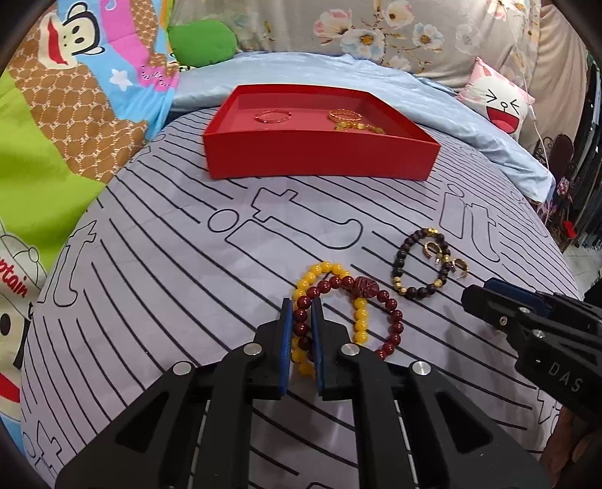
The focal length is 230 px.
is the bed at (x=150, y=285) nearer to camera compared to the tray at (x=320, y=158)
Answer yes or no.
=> yes
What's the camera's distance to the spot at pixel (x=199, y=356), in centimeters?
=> 11
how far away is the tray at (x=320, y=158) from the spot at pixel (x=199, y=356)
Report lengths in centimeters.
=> 19
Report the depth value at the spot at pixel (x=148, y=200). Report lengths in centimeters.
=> 19
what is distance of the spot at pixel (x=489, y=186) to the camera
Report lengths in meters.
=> 0.26
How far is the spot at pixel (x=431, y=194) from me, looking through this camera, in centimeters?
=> 22
